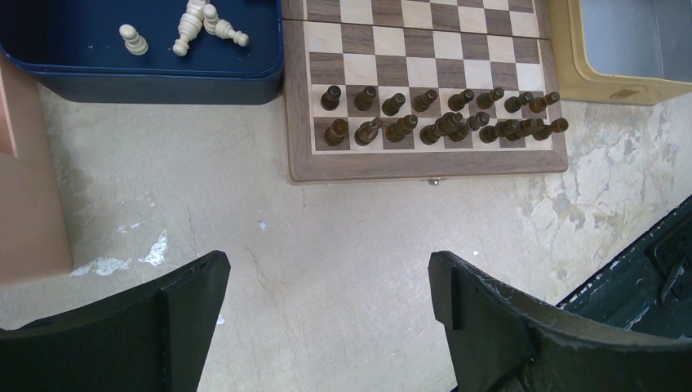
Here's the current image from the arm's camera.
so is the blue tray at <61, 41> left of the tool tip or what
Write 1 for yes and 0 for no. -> 1
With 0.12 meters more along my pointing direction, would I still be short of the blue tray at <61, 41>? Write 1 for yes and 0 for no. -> 1
